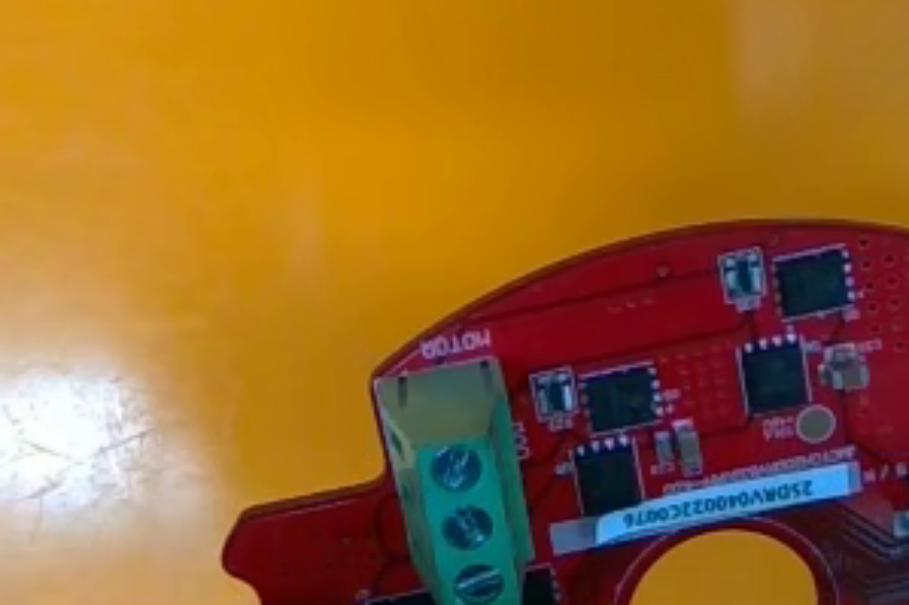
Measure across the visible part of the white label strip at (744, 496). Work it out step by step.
Physical size ≈ 2.9 cm
Opposite edges: (552, 534), (859, 474)
Apparent size = √((859 - 552)² + (534 - 474)²) = 313 px
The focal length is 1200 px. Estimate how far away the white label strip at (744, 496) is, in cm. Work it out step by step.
Distance from the camera = focal length × physical size / apparent size = 1200 × 2.9 / 313 = 11.1 cm
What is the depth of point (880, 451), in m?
0.109
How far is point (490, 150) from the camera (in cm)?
17.2
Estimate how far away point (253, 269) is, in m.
0.179
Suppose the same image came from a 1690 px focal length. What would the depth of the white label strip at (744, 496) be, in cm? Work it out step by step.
Distance from the camera = focal length × physical size / apparent size = 1690 × 2.9 / 313 = 15.7 cm
